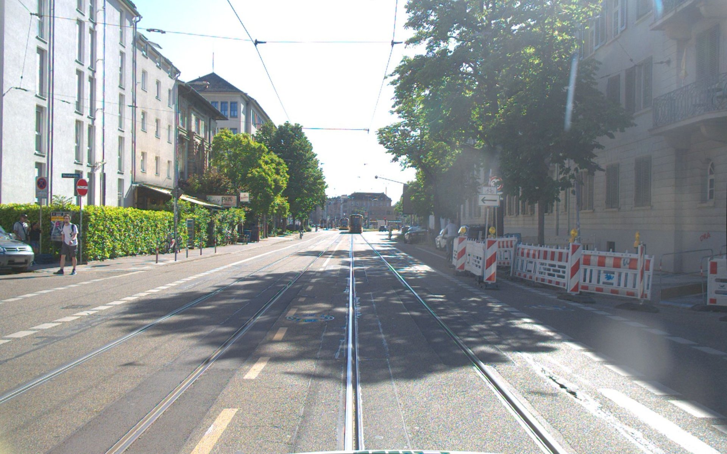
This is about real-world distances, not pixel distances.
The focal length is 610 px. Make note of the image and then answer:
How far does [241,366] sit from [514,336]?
3883 mm

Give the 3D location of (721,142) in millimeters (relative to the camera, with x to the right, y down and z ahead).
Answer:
(10258, -2260, 17791)

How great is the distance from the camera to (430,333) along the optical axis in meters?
8.90

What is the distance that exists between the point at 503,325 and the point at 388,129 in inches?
1381

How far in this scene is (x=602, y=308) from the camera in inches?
476

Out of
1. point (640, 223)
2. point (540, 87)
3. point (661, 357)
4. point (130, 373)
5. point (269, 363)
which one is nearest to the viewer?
point (130, 373)

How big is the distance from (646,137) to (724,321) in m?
12.6

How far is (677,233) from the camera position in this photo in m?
19.8

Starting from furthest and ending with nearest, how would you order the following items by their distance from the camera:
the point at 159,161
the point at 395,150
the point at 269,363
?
the point at 159,161, the point at 395,150, the point at 269,363

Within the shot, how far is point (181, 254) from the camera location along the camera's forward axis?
2953 centimetres

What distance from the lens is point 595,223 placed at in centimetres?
2637

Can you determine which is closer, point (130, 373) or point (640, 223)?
point (130, 373)

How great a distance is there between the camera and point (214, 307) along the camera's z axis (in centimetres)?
1118

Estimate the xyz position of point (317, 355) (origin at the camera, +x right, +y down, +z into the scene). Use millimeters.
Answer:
(-611, 1476, 7142)

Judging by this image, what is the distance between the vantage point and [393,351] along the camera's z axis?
7.45 meters

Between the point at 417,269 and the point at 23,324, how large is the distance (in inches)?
540

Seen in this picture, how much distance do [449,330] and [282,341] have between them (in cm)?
258

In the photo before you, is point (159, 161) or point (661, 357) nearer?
point (661, 357)

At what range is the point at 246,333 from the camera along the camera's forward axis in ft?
28.1

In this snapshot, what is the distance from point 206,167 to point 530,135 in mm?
50451

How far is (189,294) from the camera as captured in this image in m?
13.3

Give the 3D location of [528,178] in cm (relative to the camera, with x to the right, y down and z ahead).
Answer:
(521, -139, 2008)
